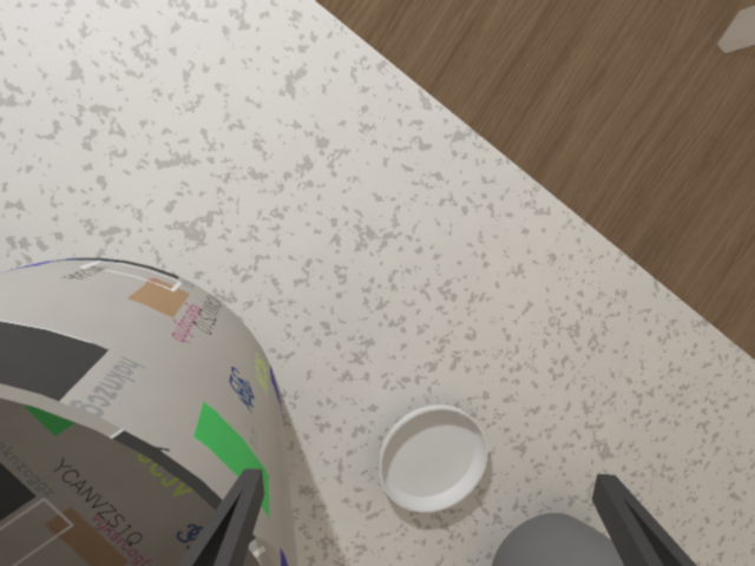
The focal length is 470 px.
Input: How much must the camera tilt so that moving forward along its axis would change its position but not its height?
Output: 73 deg
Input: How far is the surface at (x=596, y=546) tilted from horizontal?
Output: 84 deg
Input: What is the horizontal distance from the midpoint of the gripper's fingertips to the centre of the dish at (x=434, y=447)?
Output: 11.5 cm
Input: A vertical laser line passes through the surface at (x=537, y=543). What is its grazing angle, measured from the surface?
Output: 11 deg
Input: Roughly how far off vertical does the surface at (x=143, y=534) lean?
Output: 90 deg
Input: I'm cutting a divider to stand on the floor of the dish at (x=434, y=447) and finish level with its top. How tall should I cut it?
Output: 0.9 cm
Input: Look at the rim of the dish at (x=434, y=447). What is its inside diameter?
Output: 6.8 cm
